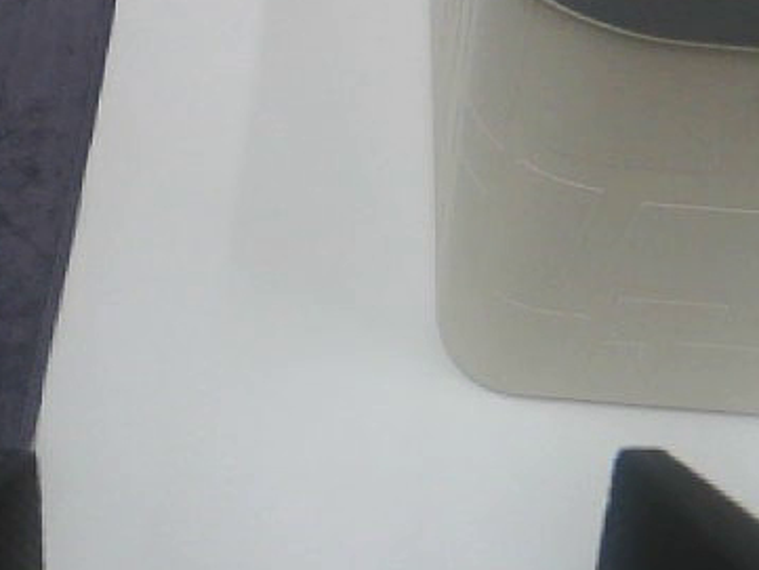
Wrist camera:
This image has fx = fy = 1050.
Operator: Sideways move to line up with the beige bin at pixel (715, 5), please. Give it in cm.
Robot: 9.4 centimetres to the right
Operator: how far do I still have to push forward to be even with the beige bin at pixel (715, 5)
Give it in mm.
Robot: 146 millimetres
